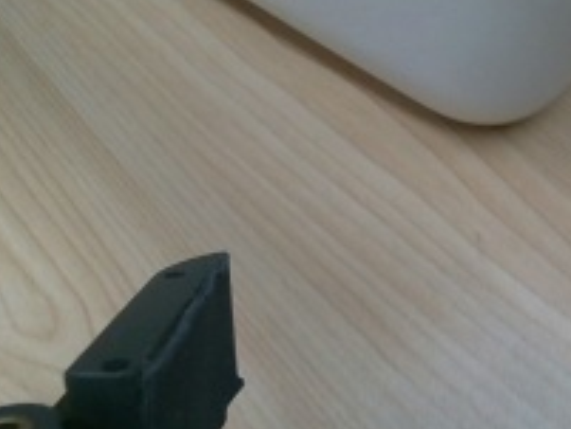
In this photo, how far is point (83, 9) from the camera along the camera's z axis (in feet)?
0.719

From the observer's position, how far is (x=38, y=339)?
0.154m

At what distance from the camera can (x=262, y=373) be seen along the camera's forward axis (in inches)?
5.95

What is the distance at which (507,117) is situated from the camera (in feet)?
0.614

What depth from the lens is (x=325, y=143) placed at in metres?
0.192

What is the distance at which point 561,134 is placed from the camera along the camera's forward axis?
20.0cm

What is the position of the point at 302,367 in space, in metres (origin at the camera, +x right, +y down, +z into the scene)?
(0.005, 0.038, 0.152)

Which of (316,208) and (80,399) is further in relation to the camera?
(316,208)

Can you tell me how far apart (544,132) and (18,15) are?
6.93 inches

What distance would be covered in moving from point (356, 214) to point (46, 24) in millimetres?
119

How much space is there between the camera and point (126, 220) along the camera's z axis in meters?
0.174

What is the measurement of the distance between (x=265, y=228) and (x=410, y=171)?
4.9cm

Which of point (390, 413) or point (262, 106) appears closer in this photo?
point (390, 413)

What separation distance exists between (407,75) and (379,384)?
0.093m

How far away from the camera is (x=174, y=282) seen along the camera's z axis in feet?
0.296

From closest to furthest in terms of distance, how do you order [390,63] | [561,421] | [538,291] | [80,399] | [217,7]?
[80,399] → [561,421] → [538,291] → [390,63] → [217,7]

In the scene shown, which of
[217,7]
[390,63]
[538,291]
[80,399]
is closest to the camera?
[80,399]

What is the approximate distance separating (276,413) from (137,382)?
8.5 centimetres

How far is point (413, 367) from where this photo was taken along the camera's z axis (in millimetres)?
153

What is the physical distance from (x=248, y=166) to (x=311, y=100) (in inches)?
1.32

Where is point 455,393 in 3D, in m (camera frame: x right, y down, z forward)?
(0.043, 0.045, 0.149)

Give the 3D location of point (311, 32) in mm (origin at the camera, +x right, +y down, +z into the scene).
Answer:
(9, -58, 201)
